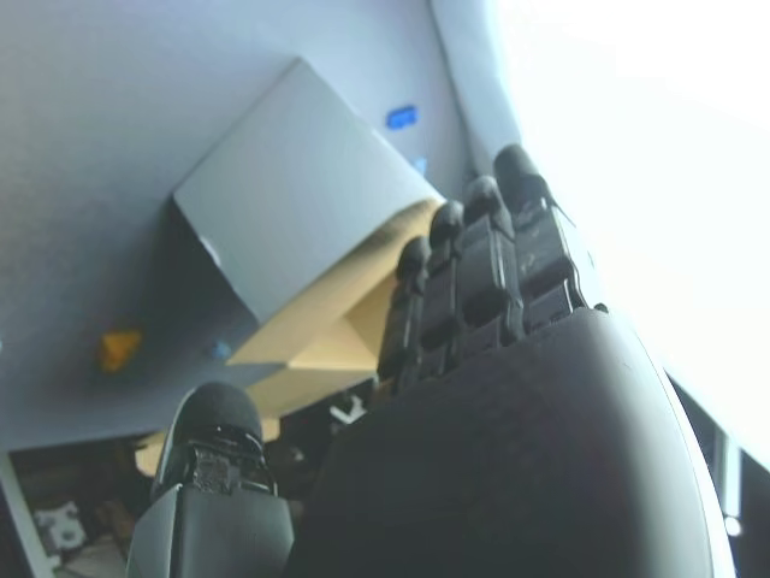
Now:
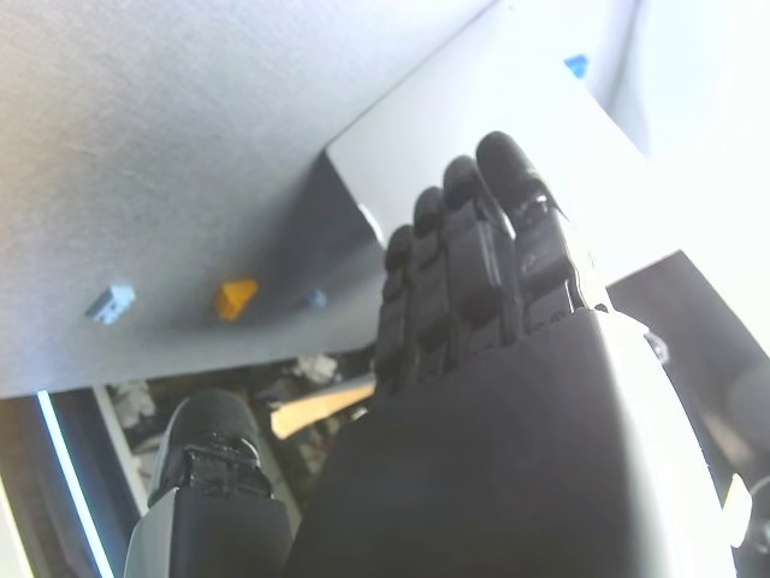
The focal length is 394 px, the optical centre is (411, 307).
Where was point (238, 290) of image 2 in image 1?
[120, 342]
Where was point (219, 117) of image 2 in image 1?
[53, 168]
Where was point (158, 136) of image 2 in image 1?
out of view
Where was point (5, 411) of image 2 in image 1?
out of view
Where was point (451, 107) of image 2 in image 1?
[268, 148]
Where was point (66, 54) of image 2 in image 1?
out of view
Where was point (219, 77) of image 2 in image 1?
[45, 134]
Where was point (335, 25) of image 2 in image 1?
[146, 89]
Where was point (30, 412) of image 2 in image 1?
out of view
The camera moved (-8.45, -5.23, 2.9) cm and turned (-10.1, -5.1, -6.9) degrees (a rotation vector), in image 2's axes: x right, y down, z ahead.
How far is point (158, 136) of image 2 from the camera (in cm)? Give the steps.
In image 1: out of view, so can't triangulate
Depth ≈ 19.7 cm
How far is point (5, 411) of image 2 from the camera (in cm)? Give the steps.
In image 1: out of view, so can't triangulate
Depth ≈ 50.3 cm
